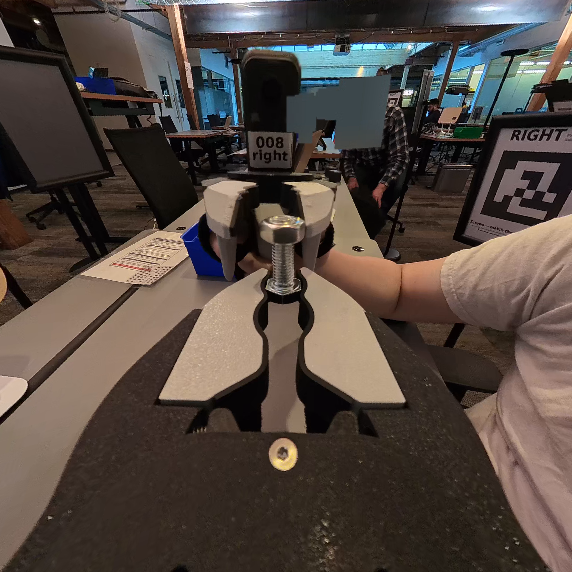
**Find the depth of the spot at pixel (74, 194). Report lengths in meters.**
0.781 meters

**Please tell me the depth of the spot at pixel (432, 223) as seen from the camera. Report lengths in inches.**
105.1 inches

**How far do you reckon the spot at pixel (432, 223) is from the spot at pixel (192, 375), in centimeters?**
316.3 centimeters

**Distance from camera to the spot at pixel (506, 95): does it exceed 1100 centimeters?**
No

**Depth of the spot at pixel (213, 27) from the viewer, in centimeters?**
458.9 centimeters

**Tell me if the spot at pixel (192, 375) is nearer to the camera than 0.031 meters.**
No

